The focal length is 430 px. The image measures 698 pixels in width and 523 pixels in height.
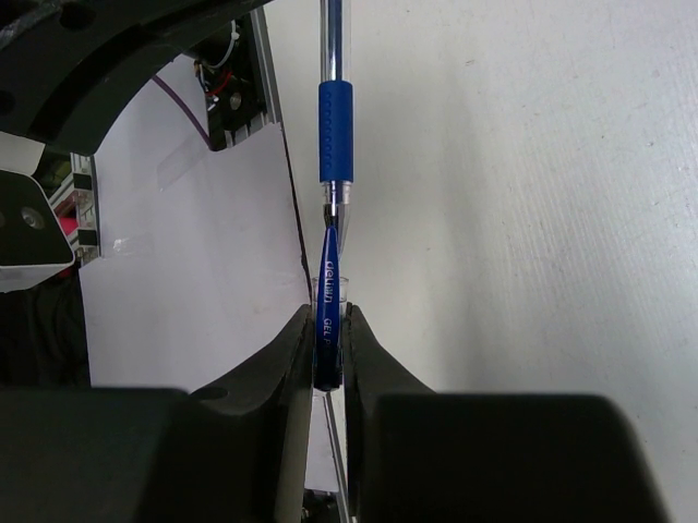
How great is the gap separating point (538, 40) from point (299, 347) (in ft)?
0.953

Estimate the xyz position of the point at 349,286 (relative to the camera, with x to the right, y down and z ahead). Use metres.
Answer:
(0.000, 0.017, 0.394)

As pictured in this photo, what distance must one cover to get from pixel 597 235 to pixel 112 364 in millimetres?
755

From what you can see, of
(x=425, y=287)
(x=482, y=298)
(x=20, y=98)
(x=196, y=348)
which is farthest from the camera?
(x=196, y=348)

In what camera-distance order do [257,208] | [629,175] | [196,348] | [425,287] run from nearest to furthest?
[629,175], [425,287], [257,208], [196,348]

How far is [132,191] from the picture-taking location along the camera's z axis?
685 mm

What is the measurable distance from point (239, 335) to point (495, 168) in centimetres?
33.7

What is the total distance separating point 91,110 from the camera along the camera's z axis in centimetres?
14.6

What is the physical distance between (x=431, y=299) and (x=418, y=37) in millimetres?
214

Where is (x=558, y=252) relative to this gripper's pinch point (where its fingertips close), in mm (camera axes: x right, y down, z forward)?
(145, -27, 131)

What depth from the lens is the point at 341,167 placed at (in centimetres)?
12.5

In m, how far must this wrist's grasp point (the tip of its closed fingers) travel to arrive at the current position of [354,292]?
0.241

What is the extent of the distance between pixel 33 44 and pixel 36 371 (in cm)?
98.3

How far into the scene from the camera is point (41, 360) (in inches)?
34.85

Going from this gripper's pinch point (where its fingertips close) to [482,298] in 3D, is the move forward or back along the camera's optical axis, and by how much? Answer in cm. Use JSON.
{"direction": "forward", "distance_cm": 16.4}

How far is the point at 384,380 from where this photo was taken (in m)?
0.083

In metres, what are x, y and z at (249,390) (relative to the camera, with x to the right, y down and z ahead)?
(-0.018, 0.022, 0.076)

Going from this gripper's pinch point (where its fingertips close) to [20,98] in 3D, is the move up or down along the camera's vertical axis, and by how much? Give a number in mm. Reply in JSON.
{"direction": "up", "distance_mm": 66}

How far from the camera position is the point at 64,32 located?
11.7 cm

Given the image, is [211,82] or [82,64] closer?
[82,64]

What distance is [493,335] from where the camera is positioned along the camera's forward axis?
0.308 m

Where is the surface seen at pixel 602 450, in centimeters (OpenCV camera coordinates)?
(1.9, 1.4, 3.1)

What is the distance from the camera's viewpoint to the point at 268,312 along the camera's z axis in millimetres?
462

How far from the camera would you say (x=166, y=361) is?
24.03 inches

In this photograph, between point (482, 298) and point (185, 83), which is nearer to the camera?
point (482, 298)

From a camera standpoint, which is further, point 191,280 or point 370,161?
point 191,280
